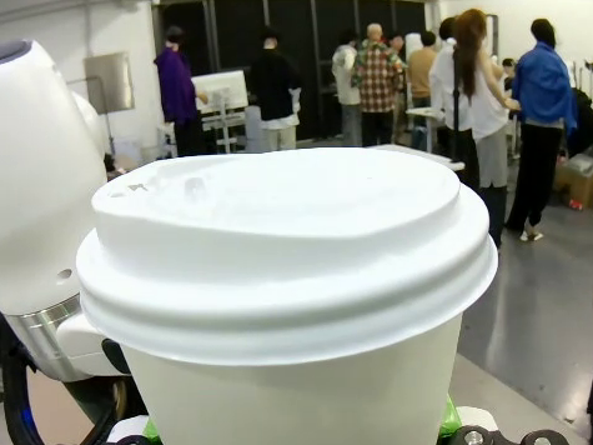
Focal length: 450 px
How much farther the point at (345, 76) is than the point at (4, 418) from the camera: three hundred seventeen centimetres.
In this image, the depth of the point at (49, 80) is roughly nineteen centimetres.
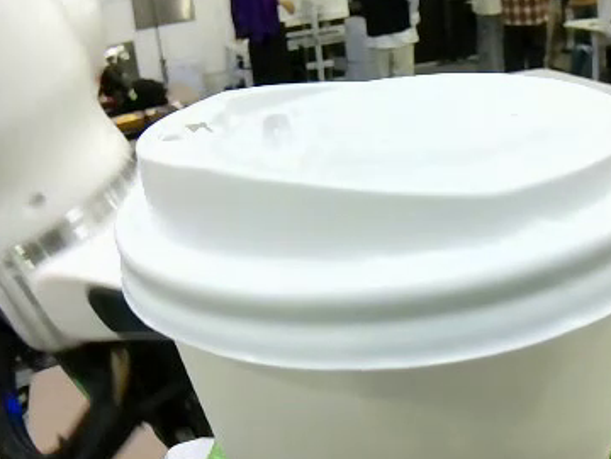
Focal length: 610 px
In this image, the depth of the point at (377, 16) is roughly four hundred nineteen centimetres.
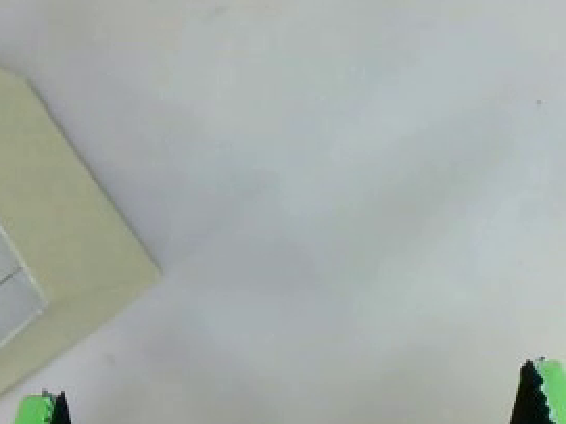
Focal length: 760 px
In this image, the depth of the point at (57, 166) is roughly twenty-two centimetres.
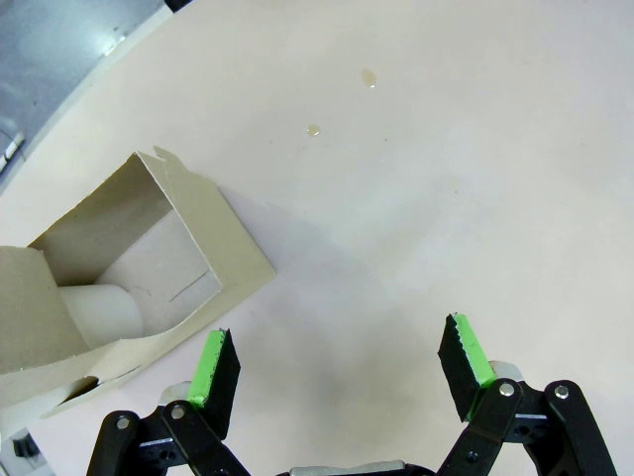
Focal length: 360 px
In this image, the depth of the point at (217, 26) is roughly twenty-six centimetres.
